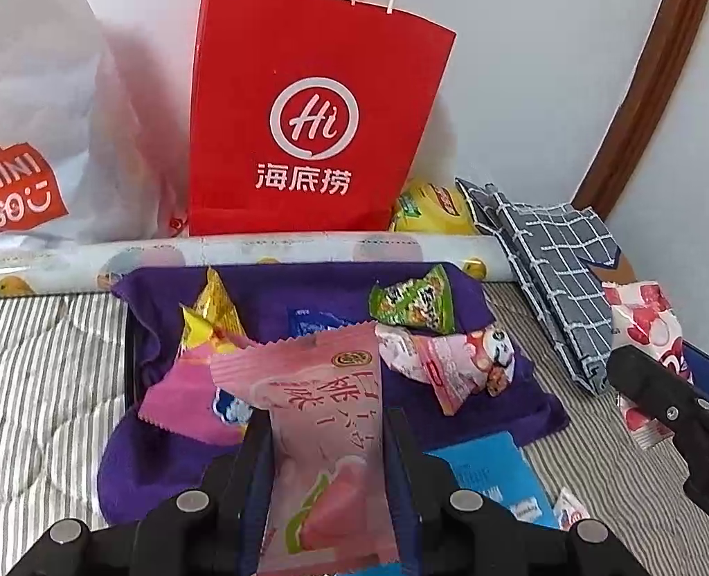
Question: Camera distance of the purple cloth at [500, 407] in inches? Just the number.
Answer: 13.8

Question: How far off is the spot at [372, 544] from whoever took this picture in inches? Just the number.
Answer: 3.9

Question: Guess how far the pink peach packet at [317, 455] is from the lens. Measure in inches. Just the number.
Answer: 4.2

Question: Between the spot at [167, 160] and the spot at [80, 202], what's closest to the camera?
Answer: spot at [80, 202]

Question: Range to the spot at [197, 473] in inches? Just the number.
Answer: 9.4

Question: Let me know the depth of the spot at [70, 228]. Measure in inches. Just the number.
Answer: 12.5

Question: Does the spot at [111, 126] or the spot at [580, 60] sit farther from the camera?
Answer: spot at [580, 60]

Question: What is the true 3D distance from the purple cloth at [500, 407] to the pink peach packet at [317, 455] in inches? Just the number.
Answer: 11.3

